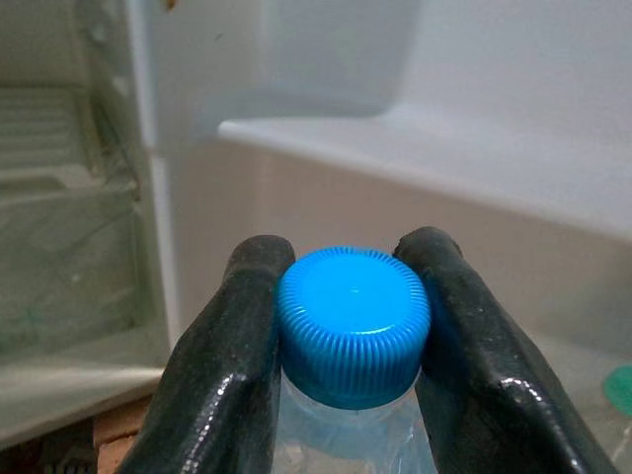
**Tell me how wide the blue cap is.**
around 2.6 cm

